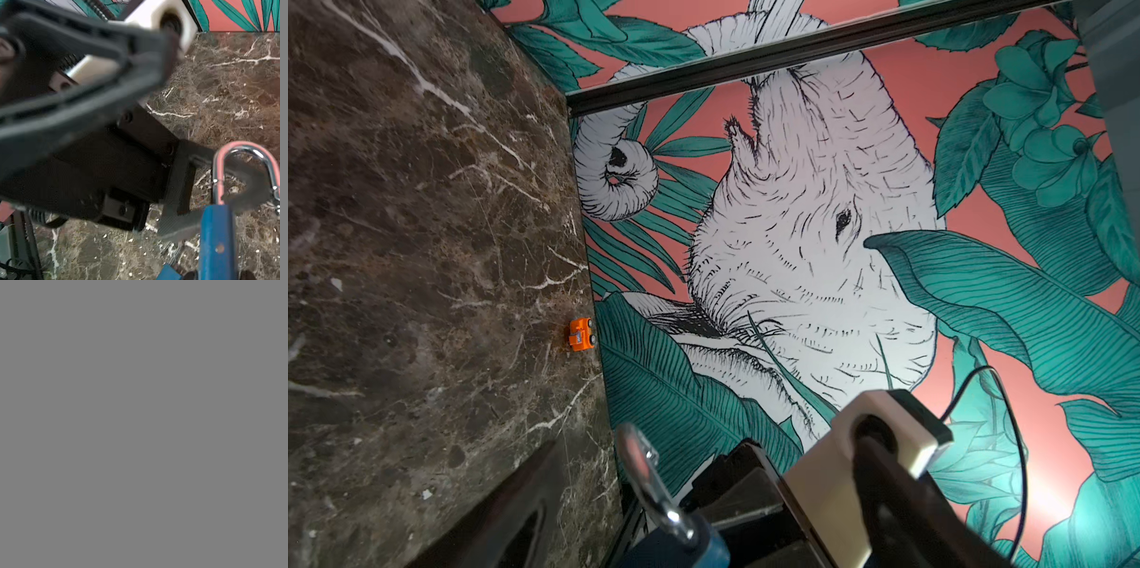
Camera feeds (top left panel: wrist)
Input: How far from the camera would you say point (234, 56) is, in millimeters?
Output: 574
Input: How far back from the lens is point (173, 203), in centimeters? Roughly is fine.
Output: 16
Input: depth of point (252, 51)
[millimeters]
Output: 539
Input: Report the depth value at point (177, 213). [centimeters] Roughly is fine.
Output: 15
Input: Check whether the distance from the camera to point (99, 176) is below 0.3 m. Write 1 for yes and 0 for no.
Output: 1
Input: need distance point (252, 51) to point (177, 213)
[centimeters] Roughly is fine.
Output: 52
